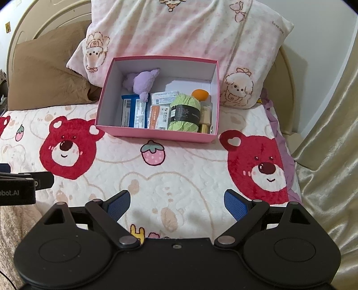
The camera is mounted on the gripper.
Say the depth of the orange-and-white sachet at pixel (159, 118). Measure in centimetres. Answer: 40.7 centimetres
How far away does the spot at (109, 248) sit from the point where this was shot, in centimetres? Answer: 5.0 centimetres
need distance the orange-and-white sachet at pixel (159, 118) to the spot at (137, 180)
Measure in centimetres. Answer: 16.1 centimetres
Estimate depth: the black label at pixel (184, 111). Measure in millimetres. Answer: 370 millimetres
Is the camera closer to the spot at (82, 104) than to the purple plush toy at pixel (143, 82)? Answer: no
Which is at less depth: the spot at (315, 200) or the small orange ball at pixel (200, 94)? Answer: the small orange ball at pixel (200, 94)
